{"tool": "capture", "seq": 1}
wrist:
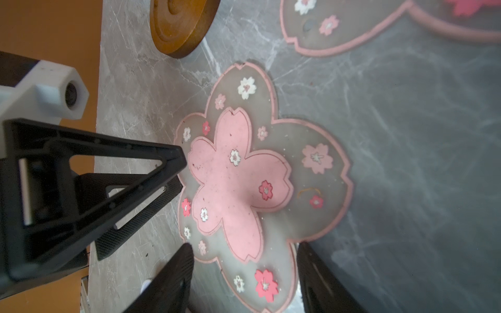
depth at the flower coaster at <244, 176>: 12.1 cm
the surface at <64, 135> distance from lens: 9.2 cm
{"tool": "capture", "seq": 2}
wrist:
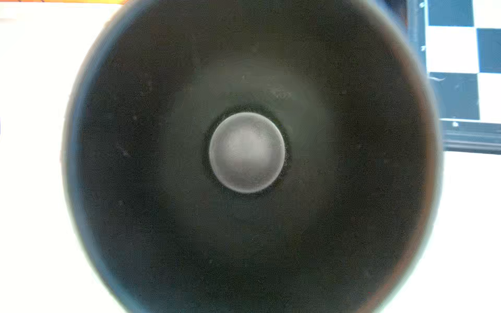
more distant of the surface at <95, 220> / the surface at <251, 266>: the surface at <251, 266>
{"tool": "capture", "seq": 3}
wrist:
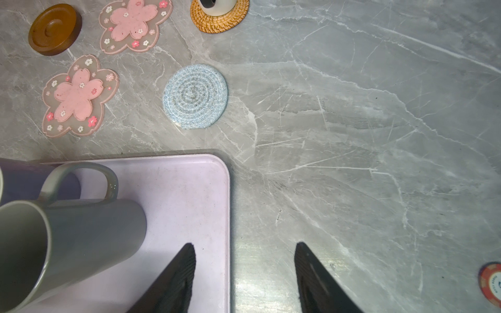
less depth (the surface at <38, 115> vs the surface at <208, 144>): the surface at <208, 144>
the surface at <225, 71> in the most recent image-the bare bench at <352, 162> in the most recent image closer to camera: the bare bench at <352, 162> in the most recent image
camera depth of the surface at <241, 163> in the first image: 12.3 cm
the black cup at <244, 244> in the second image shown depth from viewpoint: 9.3 cm
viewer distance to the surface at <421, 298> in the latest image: 18.8 cm
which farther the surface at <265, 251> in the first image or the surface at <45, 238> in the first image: the surface at <265, 251> in the first image
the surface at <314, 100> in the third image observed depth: 25.3 cm
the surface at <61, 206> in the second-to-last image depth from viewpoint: 18.1 cm
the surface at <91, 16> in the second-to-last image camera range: 20.6 cm
